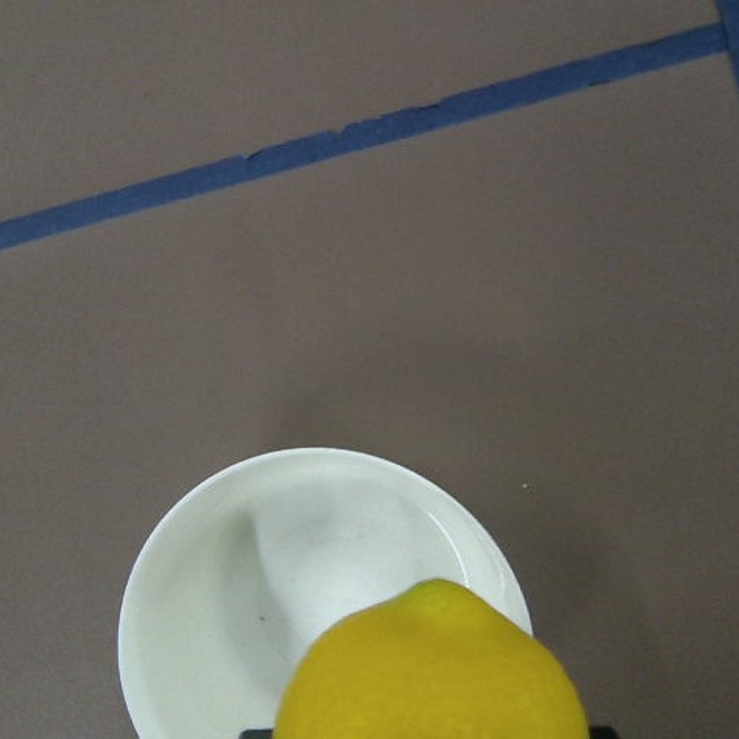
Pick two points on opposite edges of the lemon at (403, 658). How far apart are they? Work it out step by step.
True size ≈ 5.3 cm
Endpoints: (304, 658), (555, 658)
Size in the image = 555 - 304 = 251 px
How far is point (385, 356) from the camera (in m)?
0.244
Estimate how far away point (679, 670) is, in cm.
23.6
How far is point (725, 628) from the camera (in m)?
0.234
